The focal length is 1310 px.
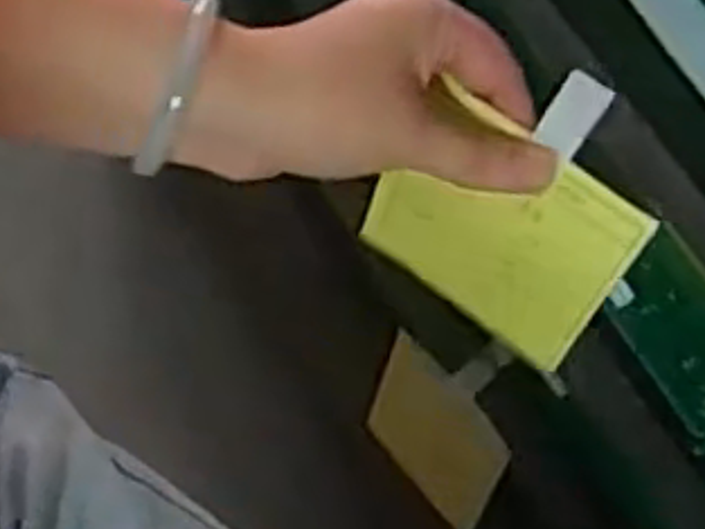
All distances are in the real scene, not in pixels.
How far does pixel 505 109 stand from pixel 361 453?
24.40 inches

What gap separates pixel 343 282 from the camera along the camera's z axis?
1.090 m

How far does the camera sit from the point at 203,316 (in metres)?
1.096

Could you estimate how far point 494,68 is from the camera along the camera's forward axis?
0.470m

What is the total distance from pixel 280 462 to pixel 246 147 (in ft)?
2.155

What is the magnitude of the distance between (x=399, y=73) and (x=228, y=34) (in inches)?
2.30

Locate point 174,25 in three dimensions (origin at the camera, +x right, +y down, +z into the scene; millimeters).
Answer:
(-58, -78, 422)

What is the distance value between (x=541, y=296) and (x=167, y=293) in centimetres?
63.5

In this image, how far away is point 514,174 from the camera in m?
0.470

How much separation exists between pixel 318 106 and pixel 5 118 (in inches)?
4.11

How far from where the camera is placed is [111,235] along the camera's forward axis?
1100 mm

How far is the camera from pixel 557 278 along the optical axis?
1.624 feet

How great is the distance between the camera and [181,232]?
110.2 centimetres

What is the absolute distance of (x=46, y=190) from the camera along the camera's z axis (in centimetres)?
109.8

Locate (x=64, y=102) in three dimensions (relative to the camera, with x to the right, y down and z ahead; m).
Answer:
(-0.093, -0.052, 0.413)

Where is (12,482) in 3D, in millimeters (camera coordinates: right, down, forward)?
(-122, 79, 463)

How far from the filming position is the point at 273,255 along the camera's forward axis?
109.6 centimetres
